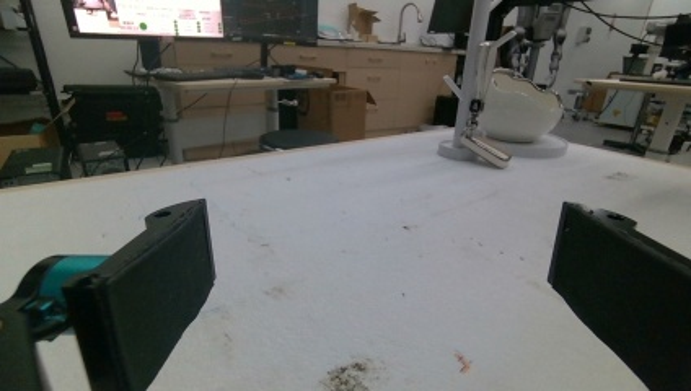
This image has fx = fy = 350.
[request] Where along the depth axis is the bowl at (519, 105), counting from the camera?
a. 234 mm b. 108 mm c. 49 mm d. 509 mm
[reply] d
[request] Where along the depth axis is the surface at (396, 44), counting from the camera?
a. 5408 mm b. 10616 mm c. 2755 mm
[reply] c
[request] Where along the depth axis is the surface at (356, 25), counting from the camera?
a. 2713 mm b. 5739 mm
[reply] a
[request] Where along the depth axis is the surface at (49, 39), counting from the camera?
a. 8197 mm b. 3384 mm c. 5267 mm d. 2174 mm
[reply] d
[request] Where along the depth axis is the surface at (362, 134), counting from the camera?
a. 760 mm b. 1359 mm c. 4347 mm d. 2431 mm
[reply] d
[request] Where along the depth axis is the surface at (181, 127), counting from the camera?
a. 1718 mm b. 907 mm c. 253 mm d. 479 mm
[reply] a
